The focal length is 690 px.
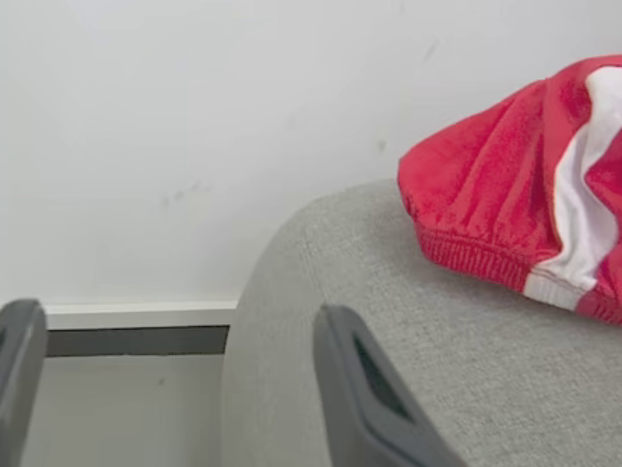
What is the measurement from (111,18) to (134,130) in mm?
103

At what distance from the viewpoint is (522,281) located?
0.993 ft

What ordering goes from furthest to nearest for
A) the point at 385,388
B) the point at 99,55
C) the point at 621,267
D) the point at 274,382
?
the point at 99,55
the point at 274,382
the point at 621,267
the point at 385,388

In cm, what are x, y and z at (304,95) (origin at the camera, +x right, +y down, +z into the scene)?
(-1.0, -12.7, 65.0)

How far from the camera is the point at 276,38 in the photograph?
61.8 centimetres

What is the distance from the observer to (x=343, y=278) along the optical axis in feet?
1.18

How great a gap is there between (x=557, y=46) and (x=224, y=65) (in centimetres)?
30.1

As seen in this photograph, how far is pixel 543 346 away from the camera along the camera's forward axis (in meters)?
0.29

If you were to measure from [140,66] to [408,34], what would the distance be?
0.788 feet

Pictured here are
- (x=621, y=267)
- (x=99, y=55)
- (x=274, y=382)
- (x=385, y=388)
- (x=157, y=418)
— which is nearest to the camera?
(x=385, y=388)

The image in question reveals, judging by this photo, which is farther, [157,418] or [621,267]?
[157,418]

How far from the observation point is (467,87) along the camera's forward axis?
677 mm

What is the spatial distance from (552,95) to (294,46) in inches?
13.31

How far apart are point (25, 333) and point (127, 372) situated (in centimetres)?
68.7

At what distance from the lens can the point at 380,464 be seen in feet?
0.26

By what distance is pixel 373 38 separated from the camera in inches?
25.03

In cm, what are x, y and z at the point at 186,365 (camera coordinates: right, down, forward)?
(-14.5, 15.2, 76.6)

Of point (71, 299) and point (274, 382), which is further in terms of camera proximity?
point (71, 299)

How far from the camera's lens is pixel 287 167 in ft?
2.25

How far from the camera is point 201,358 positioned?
77.7 cm

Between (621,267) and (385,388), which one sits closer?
(385,388)

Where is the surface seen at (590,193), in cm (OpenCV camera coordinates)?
(11.0, -1.5, 30.0)

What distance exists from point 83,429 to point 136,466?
7.4 cm
